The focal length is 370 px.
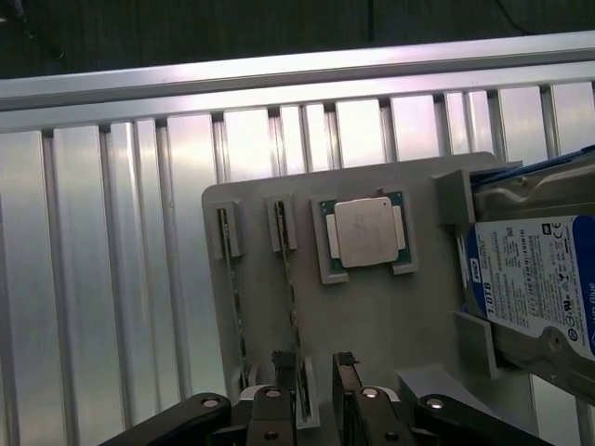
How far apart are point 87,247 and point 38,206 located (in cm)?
4.5

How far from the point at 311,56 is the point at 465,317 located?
0.683 ft

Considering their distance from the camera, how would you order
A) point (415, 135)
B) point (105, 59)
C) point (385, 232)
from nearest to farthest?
point (385, 232)
point (415, 135)
point (105, 59)

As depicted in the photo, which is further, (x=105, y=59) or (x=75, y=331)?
(x=105, y=59)

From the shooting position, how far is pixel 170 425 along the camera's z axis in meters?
0.09

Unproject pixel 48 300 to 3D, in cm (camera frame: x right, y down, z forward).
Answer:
(-17.1, 5.1, 25.0)

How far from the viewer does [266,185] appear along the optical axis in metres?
0.25

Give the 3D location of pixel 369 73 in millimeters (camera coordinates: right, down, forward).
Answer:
(53, -112, 266)

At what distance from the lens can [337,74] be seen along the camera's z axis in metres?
0.26

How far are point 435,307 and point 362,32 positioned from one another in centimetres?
110.0

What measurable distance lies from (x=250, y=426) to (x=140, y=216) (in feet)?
0.67

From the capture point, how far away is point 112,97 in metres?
0.26

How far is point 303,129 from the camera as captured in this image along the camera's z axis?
26.2 centimetres

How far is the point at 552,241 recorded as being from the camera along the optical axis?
0.16 m

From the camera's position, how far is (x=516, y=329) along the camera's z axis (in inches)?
7.53

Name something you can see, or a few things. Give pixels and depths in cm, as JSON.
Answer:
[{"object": "loose CPU", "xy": [365, 231], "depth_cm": 23.6}, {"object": "grey fixture tray", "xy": [390, 325], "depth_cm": 24.8}, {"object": "silver hard drive", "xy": [531, 283], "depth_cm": 17.6}]

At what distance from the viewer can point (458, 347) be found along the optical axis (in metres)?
0.25

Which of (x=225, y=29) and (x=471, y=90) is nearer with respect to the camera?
(x=471, y=90)
